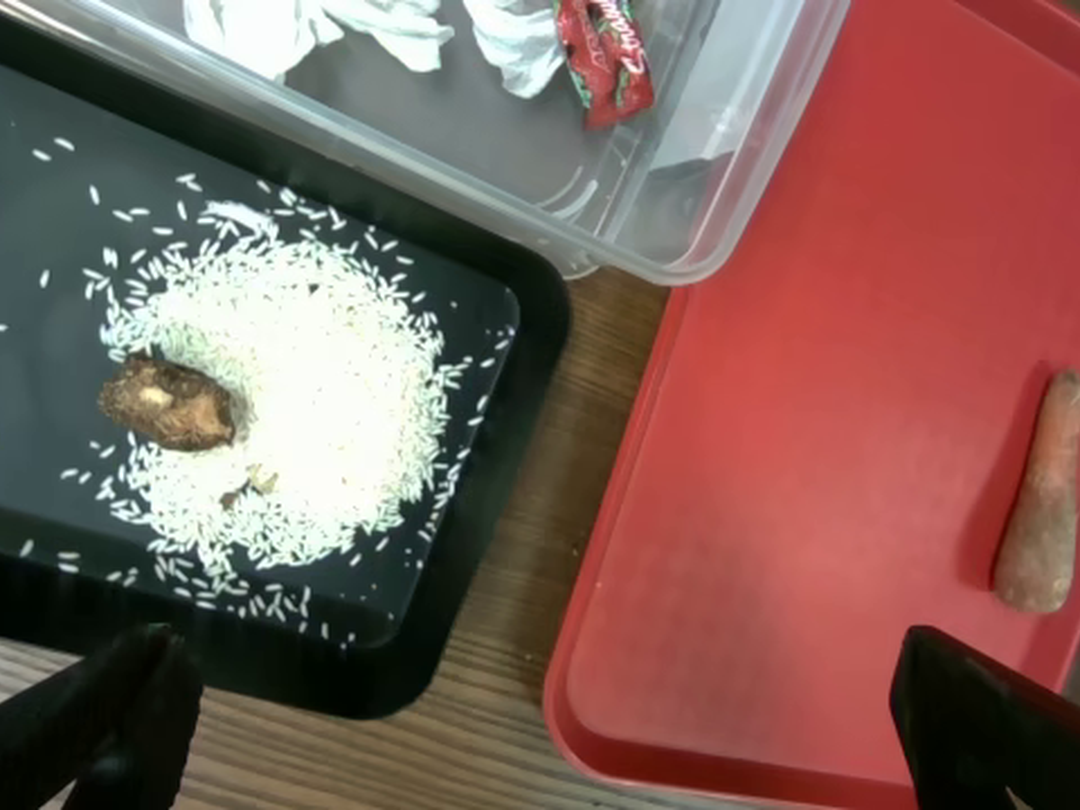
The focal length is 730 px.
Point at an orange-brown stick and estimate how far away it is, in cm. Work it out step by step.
Position in the image: (1031, 565)
Endpoints: (1028, 611), (1058, 374)
Span in the image = √((1058 - 1028)² + (611 - 374)²) = 239 px
Real span ≈ 12.4 cm
Distance from the camera = focal length · real span / span in the image = 730 · 12.4 / 239 = 37.9 cm
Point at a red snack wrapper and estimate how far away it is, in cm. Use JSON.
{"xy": [601, 37], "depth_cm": 26.5}
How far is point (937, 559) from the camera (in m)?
0.383
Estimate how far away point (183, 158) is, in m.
0.263
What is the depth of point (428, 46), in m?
0.265
